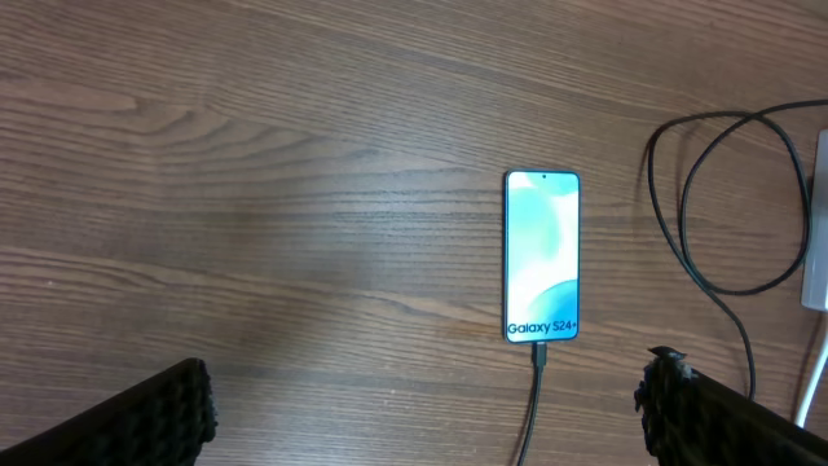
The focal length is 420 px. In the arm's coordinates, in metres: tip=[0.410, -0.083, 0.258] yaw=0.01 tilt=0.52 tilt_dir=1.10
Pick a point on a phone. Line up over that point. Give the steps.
Phone: pixel (541, 198)
Going straight down, the gripper lands at: (331, 274)
Error right in the picture ≈ 0.188 m
Error up in the picture ≈ 0.069 m
Picture right, in the arm's axes = (cos(yaw), sin(yaw)) = (cos(0.01), sin(0.01)) = (1.000, 0.010)
Picture up, in the arm's axes = (-sin(yaw), cos(yaw)) = (-0.010, 1.000)
Move = error right · picture right + error up · picture up = 0.188 · (1.000, 0.010) + 0.069 · (-0.010, 1.000) = (0.187, 0.071) m
Target = tip + move = (0.410, -0.083) + (0.187, 0.071) = (0.597, -0.012) m
Length of the move = √(0.187² + 0.071²) = 0.200 m
Lined up before the move (within 0.02 m)? 0.200 ≥ 0.02, so no
